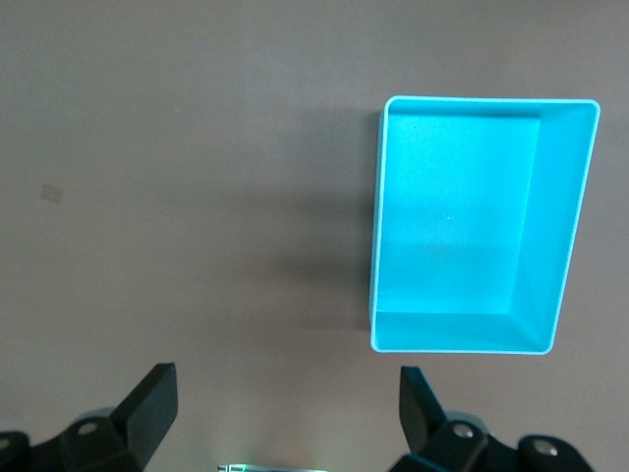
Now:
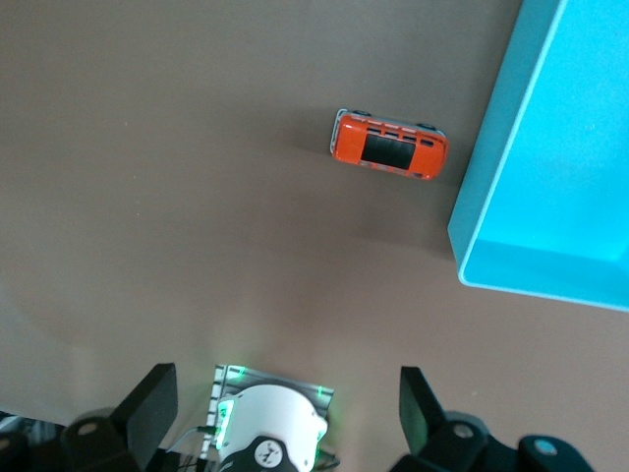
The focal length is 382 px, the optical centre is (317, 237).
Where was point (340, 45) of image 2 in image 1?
[265, 198]
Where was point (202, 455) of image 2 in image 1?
out of view
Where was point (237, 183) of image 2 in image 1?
[210, 306]
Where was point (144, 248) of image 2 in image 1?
[144, 372]
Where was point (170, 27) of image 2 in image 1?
[145, 208]
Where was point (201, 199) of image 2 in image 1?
[185, 323]
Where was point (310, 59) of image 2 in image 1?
[246, 210]
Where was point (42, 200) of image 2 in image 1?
[59, 348]
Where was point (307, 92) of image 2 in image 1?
[249, 232]
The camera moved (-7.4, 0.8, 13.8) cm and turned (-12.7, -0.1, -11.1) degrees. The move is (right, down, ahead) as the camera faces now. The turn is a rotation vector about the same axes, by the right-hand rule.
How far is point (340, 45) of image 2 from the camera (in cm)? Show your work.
Match in image 1: (265, 198)
Lens distortion: small
Corrected for the turn = (265, 198) rotated by (12.7, 0.1, 11.1) degrees = (280, 100)
Shift in x = 280 - 340 = -60 px
Pixels from centre = 280 - 317 = -37 px
Depth = (focal length * move right - pixels from centre * move ahead) / shift = (382 * (-7.4) - (-37) * 13.8) / (-60) = (-2826.8 - (-510.6)) / (-60) = -2316.2 / (-60) = 38.6 cm
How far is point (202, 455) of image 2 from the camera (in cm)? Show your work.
Match in image 1: out of view, so can't triangulate
Depth: about 69.8 cm
